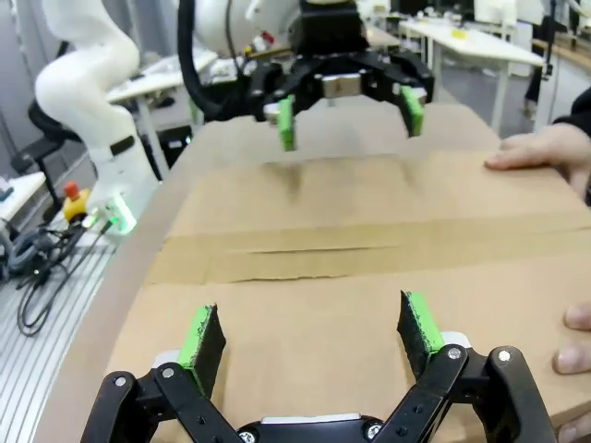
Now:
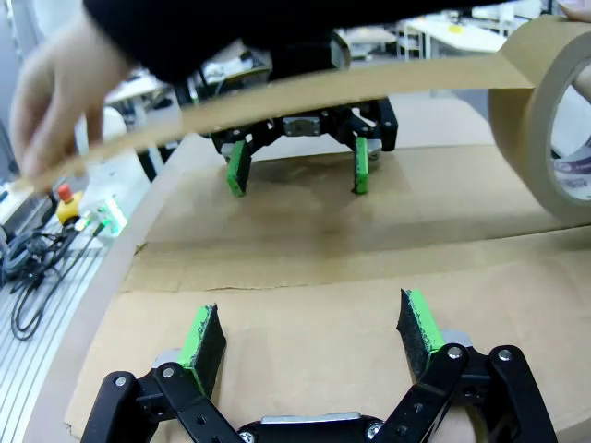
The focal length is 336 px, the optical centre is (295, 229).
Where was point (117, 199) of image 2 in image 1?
[125, 197]
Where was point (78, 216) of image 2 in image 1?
[85, 213]
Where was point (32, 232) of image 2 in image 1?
[38, 228]
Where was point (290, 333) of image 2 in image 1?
[315, 323]
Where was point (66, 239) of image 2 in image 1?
[73, 236]
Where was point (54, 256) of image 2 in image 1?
[60, 252]
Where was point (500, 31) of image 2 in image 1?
[502, 36]
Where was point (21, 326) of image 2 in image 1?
[28, 321]
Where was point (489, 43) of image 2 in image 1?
[492, 48]
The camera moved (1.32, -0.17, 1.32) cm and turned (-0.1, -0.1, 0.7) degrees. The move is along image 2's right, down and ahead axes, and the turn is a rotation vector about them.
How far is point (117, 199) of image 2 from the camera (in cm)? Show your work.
Match in image 1: (125, 197)
Lens distortion: too large to triangulate
Depth ~ 59.4 cm
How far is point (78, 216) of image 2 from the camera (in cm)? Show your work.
Match in image 1: (85, 213)
Lens distortion: too large to triangulate
Depth ~ 66.8 cm
